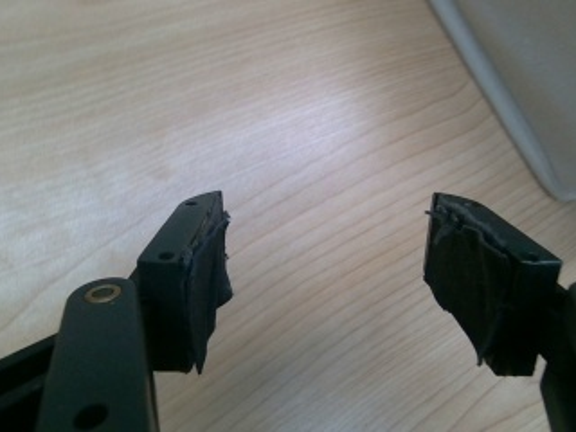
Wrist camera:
- the box seen at (571, 99) → the spot at (249, 368) length: 16.7cm
- the box seen at (571, 99) camera range: 15.9cm
- the spot at (125, 276) camera distance: 13.9cm
- greater camera distance (the spot at (249, 368), the spot at (555, 252)): the spot at (555, 252)
- depth reading for the spot at (99, 80): 14.9cm
